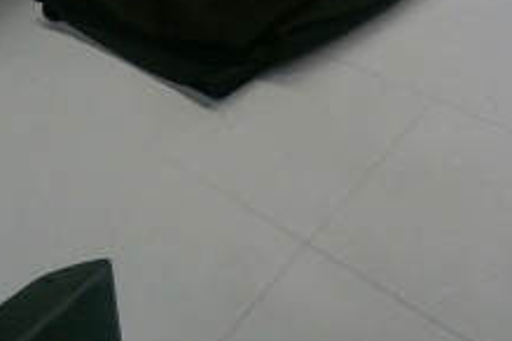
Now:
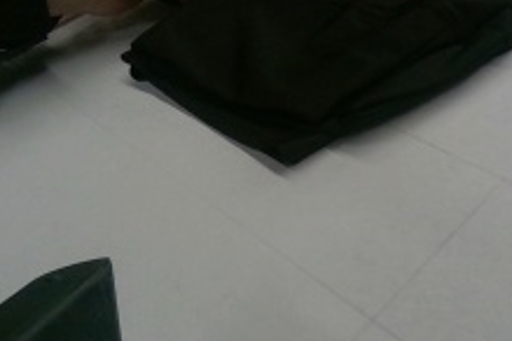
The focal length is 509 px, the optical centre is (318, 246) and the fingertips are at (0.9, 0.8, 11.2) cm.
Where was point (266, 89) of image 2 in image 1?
[189, 21]
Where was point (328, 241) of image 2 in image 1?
[260, 171]
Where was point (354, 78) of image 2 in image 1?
[279, 3]
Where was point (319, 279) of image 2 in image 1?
[252, 208]
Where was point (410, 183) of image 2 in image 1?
[341, 108]
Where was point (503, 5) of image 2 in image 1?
out of view
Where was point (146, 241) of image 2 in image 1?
[72, 185]
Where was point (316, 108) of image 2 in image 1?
[242, 38]
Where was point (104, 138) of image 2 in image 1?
[19, 83]
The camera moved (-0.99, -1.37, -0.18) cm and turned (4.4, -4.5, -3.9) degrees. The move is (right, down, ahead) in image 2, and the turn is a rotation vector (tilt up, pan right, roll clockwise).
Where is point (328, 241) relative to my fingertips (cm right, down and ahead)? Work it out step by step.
In image 1: (260, 171)
Lens distortion: small
Without the rotation = (260, 171) rotated by (-4.4, 4.5, 3.9) degrees = (304, 208)
Disparity in y = 208 − 241 = -33 px
Pixels from centre = 208 − 246 = -38 px
Depth = (focal length × move down − pixels from centre × move ahead) ÷ disparity = (509 × (-1.37) − (-38) × (-0.18)) ÷ (-33) = (-697.33 − 6.84) ÷ (-33) = -704.17 ÷ (-33) = 21.3 cm
Right of the camera = (x − centre x) × depth ÷ focal length = (328 − 318) × 21.3 ÷ 509 = 0.4 cm
Down from the camera = (y − centre y) × depth ÷ focal length = (241 − 246) × 21.3 ÷ 509 = -0.2 cm
From the fingertips = (right, down, depth) − fingertips = (0.4, -0.2, 21.3) − (0.9, 0.8, 11.2) = (-0.5, -1.0, 10.1) cm
Would closing now pinch that exact spot? no
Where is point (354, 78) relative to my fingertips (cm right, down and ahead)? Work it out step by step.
In image 1: (279, 3)
Lens distortion: small
Without the rotation = (279, 3) rotated by (-4.4, 4.5, 3.9) degrees = (334, 49)
Disparity in y = 49 − 78 = -29 px
Pixels from centre = 49 − 246 = -197 px
Depth = (focal length × move down − pixels from centre × move ahead) ÷ disparity = (509 × (-1.37) − (-197) × (-0.18)) ÷ (-29) = (-697.33 − 35.46) ÷ (-29) = -732.79 ÷ (-29) = 25.3 cm
Right of the camera = (x − centre x) × depth ÷ focal length = (354 − 318) × 25.3 ÷ 509 = 1.8 cm
Down from the camera = (y − centre y) × depth ÷ focal length = (78 − 246) × 25.3 ÷ 509 = -8.4 cm
From the fingertips = (right, down, depth) − fingertips = (1.8, -8.4, 25.3) − (0.9, 0.8, 11.2) = (0.9, -9.2, 14.1) cm
Would closing now pinch that exact spot? no
